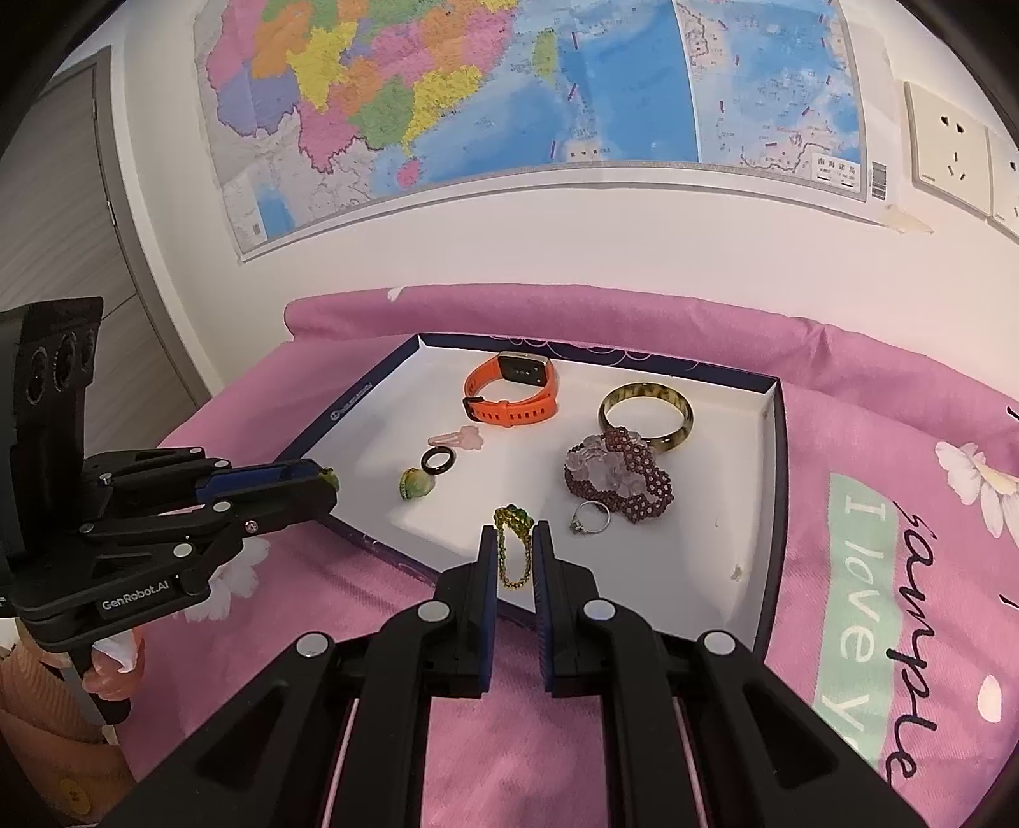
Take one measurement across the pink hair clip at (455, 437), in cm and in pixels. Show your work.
Physical size ≈ 3.3 cm
Endpoints: (432, 437), (481, 437)
Size in the image = 481 − 432 = 49 px
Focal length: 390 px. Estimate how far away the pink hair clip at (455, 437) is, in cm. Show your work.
Depth = focal length × physical size / size in the image = 390 × 3.3 / 49 = 26.3 cm
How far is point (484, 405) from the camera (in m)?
0.256
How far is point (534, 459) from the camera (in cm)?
23.6
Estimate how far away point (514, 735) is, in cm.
12.4
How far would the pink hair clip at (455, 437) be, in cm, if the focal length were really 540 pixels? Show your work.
Depth = focal length × physical size / size in the image = 540 × 3.3 / 49 = 36.4 cm
